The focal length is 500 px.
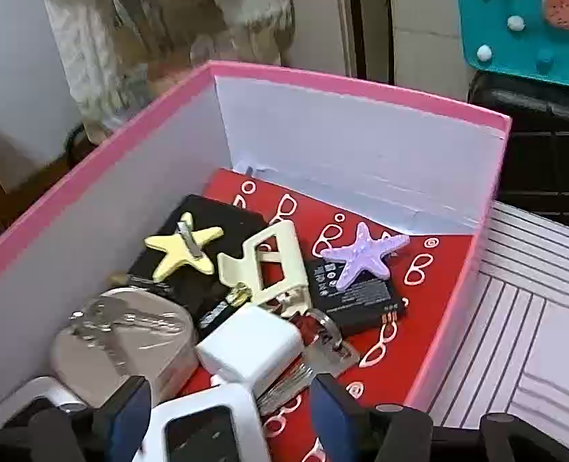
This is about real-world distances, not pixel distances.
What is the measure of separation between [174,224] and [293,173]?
9.5 cm

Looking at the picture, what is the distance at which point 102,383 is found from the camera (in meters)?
0.247

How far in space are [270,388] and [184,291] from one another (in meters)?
0.084

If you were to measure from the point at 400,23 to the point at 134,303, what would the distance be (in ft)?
3.050

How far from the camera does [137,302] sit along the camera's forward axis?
0.292 metres

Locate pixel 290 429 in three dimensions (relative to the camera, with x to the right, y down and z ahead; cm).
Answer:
(0.4, 9.7, 23.8)

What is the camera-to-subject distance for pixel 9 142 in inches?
56.53

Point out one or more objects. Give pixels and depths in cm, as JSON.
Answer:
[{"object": "white charger cube", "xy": [249, 350], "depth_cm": 26.4}, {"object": "white pocket router", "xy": [208, 456], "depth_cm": 21.9}, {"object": "yellow starfish clip", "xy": [182, 245], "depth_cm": 31.1}]

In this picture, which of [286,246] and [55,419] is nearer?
[55,419]

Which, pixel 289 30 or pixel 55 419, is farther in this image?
pixel 289 30

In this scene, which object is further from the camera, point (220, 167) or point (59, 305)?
point (220, 167)

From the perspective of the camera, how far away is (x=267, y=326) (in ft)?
0.898

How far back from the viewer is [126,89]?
104.2cm

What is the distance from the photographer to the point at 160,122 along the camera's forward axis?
1.041ft

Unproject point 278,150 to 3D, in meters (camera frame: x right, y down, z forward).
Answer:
(-0.004, -0.059, 0.369)

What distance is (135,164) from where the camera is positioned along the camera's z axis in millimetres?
306

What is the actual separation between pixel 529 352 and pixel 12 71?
5.135 feet

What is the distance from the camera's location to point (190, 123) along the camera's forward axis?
0.346 meters
